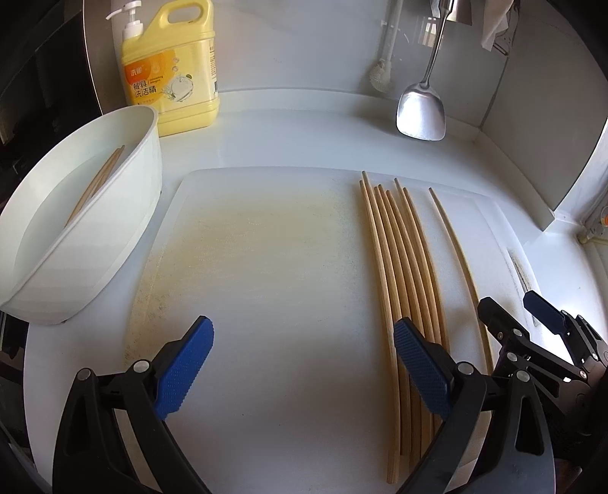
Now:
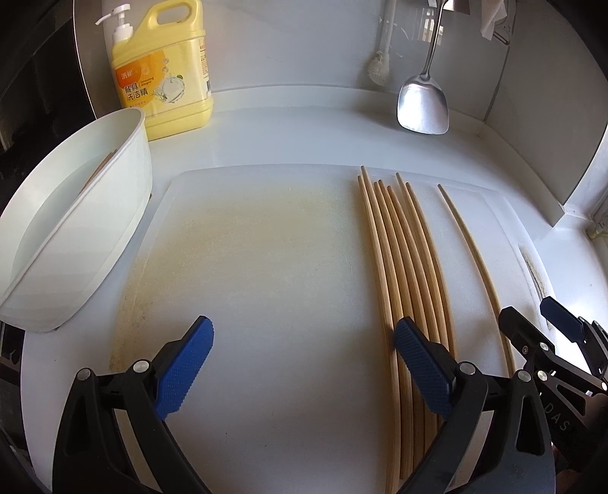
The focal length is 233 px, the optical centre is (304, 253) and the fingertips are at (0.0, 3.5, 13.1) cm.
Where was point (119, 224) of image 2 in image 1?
[133, 220]
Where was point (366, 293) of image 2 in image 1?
[367, 293]
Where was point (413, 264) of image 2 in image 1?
[410, 266]
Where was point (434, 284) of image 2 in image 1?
[429, 284]
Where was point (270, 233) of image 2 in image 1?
[280, 233]
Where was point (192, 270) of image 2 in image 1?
[207, 267]
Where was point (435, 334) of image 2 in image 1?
[430, 332]
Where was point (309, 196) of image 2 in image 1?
[315, 198]
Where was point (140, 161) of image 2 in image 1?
[154, 159]
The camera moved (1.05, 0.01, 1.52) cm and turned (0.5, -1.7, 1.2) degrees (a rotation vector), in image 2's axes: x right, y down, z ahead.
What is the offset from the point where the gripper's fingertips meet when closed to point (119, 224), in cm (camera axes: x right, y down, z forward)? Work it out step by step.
Match in image 1: (133, 220)
Lens distortion: too large to triangulate
Depth ≈ 13.7 cm
Right of the camera ≈ -14.2 cm
Down from the camera ≈ -2.3 cm
From the fingertips = (right, down, depth) − fingertips = (-14.2, -2.3, 13.7) − (0.0, 3.5, 13.1) = (-14.2, -5.8, 0.6) cm
Between the fingers? no
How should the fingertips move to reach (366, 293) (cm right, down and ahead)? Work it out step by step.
Match in image 1: (367, 293)
Lens distortion: small
Corrected for the turn = (367, 293) rotated by (-0.5, 1.7, -1.2) degrees = (375, 294)
Shift in x = 375 − 366 = 9 px, too small to triangulate
Depth ≈ 13.6 cm
Right of the camera ≈ 3.8 cm
Down from the camera ≈ 2.4 cm
From the fingertips = (right, down, depth) − fingertips = (3.8, 2.4, 13.6) − (0.0, 3.5, 13.1) = (3.8, -1.1, 0.5) cm
Between the fingers? maybe
